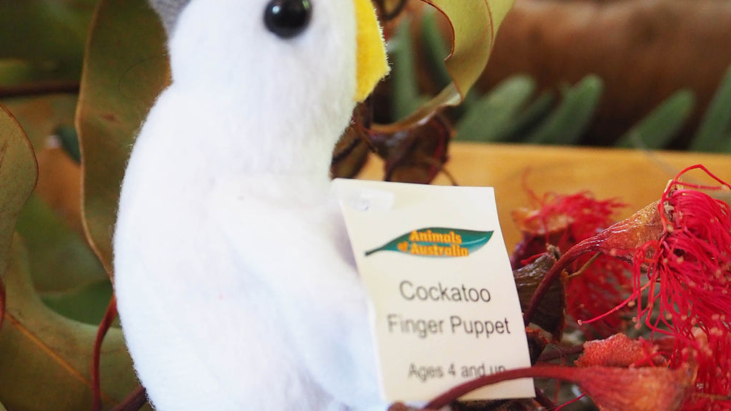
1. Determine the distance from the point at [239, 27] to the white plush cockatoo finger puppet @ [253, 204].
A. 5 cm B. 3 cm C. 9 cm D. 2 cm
B
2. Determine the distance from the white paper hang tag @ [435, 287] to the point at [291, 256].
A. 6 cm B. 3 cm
B
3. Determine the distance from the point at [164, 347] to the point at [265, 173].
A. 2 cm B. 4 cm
B
